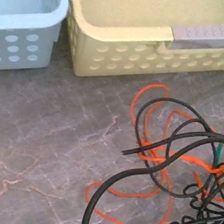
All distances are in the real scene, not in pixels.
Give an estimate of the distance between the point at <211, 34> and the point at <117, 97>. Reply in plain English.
Straight-line distance, the point at <211, 34> to the point at <117, 97>: 96 mm.

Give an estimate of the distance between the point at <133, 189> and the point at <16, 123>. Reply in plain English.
Straight-line distance, the point at <133, 189> to the point at <16, 123>: 110 mm.

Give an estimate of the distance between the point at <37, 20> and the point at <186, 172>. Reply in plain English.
Straight-line distance, the point at <37, 20> to the point at <186, 172>: 174 mm.

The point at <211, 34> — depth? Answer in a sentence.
Seen from the camera, the point at <211, 34> lies at a depth of 232 mm.

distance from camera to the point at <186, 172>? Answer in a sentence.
Looking through the camera, the point at <186, 172> is about 281 mm away.

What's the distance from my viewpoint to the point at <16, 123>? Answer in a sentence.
Along the camera's viewing axis, the point at <16, 123> is 262 mm out.

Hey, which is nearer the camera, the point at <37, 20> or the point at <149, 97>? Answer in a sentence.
In the comparison between the point at <37, 20> and the point at <149, 97>, the closer to the camera is the point at <37, 20>.

